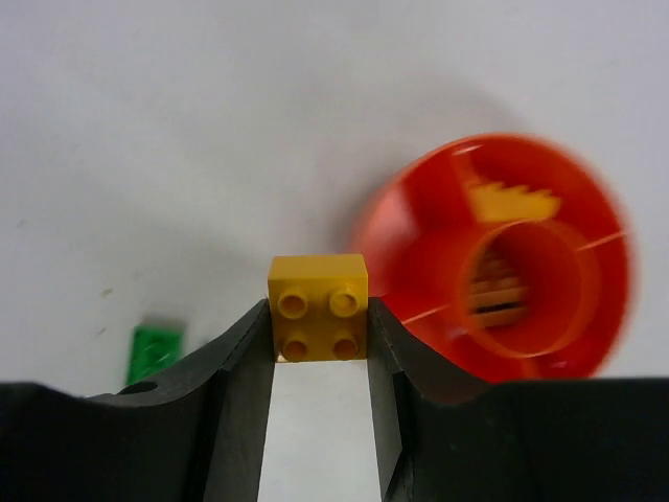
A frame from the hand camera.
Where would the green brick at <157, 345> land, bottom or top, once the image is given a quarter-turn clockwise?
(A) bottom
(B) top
B
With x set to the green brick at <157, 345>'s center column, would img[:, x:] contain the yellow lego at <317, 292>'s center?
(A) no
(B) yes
B
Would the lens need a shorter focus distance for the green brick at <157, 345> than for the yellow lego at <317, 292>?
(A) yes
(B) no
B
